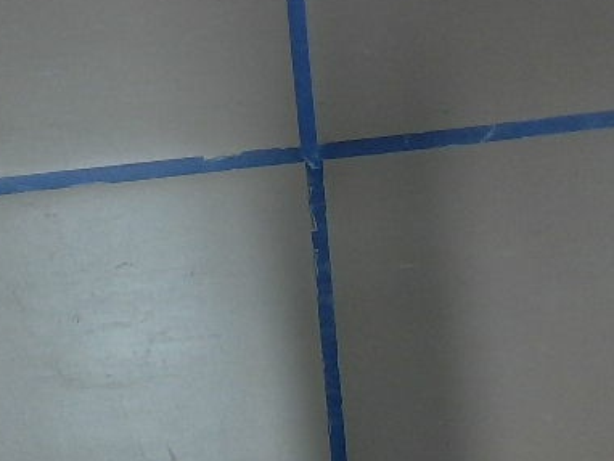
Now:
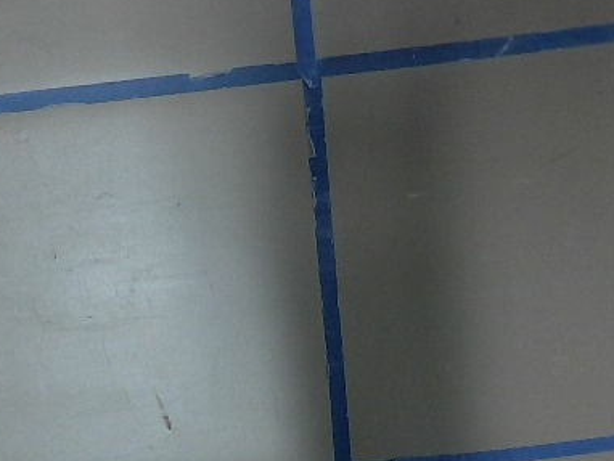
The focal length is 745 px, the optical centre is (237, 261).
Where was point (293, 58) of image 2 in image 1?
[297, 143]
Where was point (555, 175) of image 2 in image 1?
[536, 249]
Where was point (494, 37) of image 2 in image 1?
[478, 125]
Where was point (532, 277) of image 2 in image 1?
[518, 341]
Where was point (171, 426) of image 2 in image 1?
out of view
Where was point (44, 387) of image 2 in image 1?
[65, 441]
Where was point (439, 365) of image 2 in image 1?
[433, 422]
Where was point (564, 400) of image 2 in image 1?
[550, 456]
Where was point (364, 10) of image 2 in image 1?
[360, 101]
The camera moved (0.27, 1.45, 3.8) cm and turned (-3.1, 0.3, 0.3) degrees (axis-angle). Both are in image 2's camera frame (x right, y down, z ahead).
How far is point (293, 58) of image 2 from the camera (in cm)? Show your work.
Same point in image 1: (297, 143)
Lens distortion: small
Without the rotation = (297, 143) rotated by (3.1, -0.3, -0.3) degrees = (293, 101)
Shift in y = 101 - 58 = 43 px
Pixels from centre = 101 - 261 = -160 px
Depth = (focal length * move down - pixels from centre * move ahead) / shift = (745 * 1.45 - (-160) * 3.8) / 43 = (1080.25 - (-608)) / 43 = 1688.25 / 43 = 39.3 cm
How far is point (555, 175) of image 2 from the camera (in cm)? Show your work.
Same point in image 1: (536, 249)
Lens distortion: small
Without the rotation = (536, 249) rotated by (3.1, -0.3, -0.3) degrees = (532, 207)
Shift in y = 207 - 175 = 32 px
Pixels from centre = 207 - 261 = -54 px
Depth = (focal length * move down - pixels from centre * move ahead) / shift = (745 * 1.45 - (-54) * 3.8) / 32 = (1080.25 - (-205.2)) / 32 = 1285.45 / 32 = 40.2 cm
